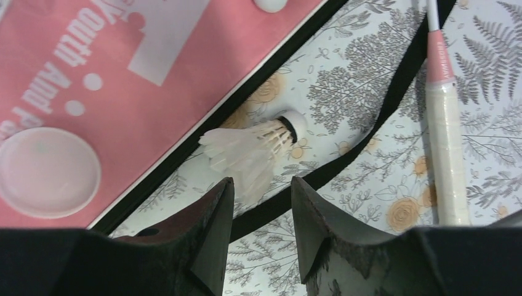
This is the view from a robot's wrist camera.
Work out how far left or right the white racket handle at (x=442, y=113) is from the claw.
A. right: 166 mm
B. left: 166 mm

A. right: 166 mm

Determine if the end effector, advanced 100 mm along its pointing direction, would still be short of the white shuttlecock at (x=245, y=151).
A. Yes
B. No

B. No

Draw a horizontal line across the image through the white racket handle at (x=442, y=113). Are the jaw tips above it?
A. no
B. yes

A. no

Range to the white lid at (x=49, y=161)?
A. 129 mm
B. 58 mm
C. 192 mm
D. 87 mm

C. 192 mm

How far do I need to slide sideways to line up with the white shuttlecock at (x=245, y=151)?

left: 14 mm

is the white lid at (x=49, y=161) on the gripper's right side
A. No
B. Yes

A. No

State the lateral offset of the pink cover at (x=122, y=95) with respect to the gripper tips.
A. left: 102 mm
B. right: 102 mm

A. left: 102 mm

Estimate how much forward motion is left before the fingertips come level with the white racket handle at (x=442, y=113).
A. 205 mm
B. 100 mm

B. 100 mm

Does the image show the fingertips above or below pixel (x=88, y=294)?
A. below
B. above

B. above

